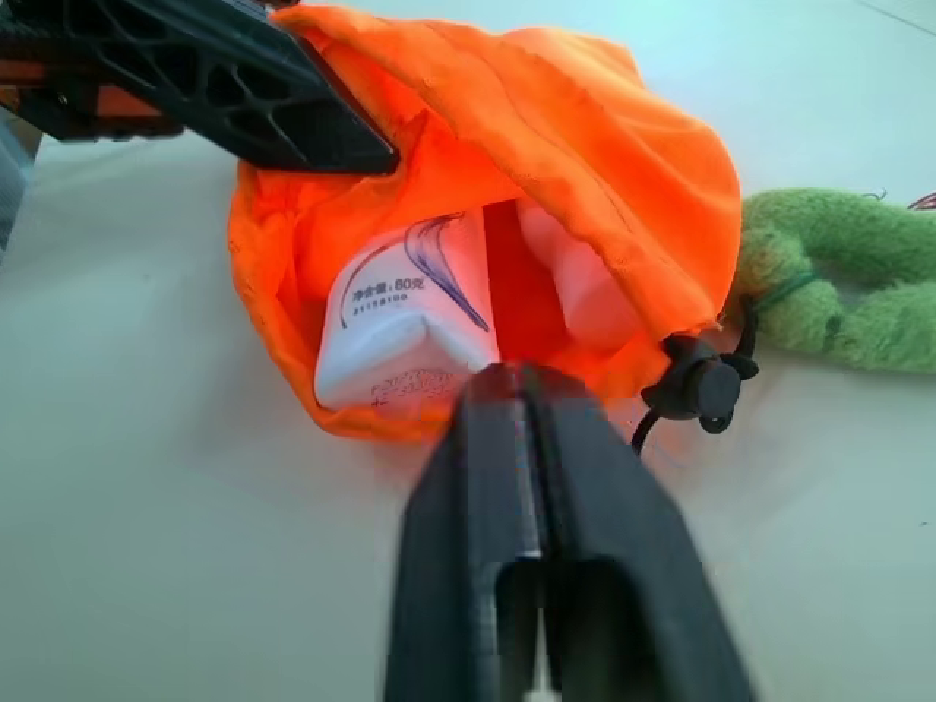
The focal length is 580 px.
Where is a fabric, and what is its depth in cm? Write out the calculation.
Location: (547, 116)
Edges: (233, 210), (735, 261)
Size in pixels = sqrt((735 - 233)**2 + (261 - 210)**2) = 505 px
True size ~ 11.5 cm
Depth = focal length * true size / size in pixels = 580 * 11.5 / 505 = 13.2 cm
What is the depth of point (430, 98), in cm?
12.0
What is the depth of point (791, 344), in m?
0.150
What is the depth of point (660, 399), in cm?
11.6
